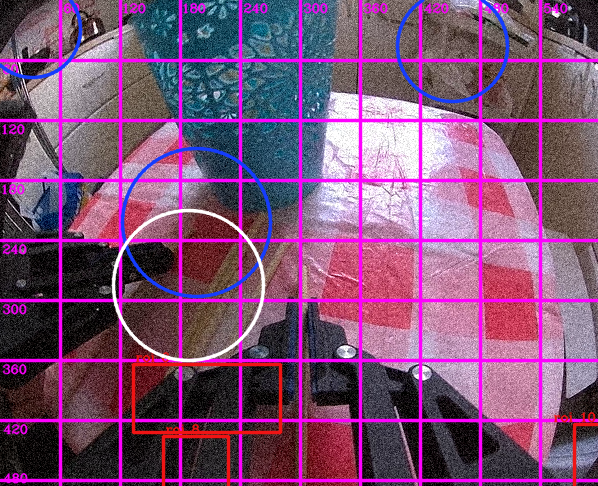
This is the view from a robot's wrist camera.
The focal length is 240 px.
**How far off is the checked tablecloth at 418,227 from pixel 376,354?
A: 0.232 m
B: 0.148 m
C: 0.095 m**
C

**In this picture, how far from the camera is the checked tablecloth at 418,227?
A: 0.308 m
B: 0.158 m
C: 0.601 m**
B

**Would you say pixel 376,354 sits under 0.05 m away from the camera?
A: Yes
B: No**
B

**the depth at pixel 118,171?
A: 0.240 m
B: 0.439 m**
A

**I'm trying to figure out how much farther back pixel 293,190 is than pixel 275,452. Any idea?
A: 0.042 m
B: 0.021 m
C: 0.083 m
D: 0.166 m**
C

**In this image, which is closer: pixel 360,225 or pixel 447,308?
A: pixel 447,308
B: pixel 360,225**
A

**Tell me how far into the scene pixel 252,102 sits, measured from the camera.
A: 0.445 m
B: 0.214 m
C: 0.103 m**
C

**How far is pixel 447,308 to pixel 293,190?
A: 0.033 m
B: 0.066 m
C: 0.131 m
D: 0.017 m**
C

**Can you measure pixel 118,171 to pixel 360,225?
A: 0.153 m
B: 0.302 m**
B

